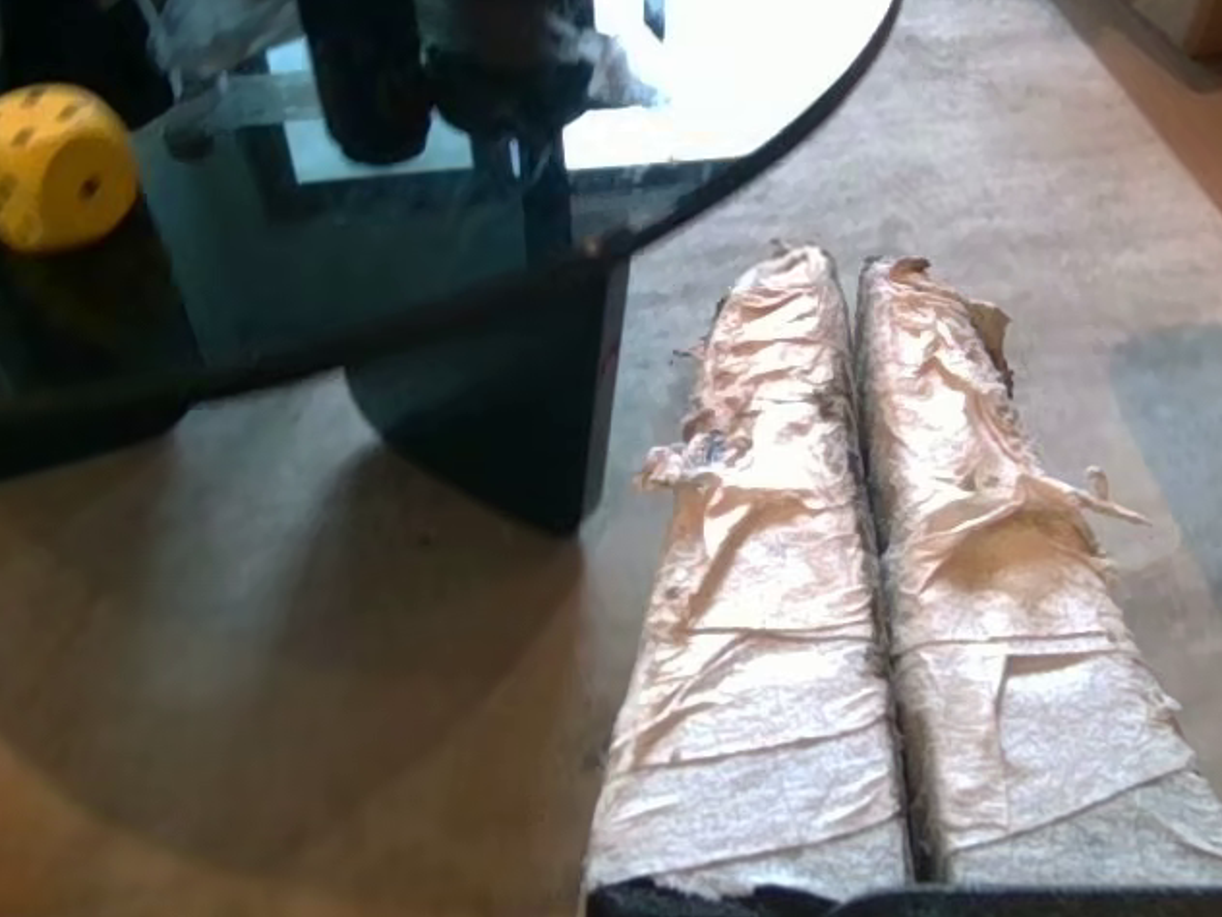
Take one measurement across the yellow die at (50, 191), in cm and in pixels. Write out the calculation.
Real span ≈ 6.9 cm
Edge pixels: (24, 87), (65, 249)
Span in the image = √((65 - 24)² + (249 - 87)²) = 167 px
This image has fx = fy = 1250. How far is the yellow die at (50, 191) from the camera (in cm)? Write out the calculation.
Depth = focal length × real span / span in the image = 1250 × 6.9 / 167 = 51.6 cm
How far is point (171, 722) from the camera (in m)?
0.848
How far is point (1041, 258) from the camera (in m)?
1.234
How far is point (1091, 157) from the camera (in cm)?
136.9
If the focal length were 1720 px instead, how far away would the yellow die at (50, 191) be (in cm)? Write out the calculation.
Depth = focal length × real span / span in the image = 1720 × 6.9 / 167 = 71.1 cm
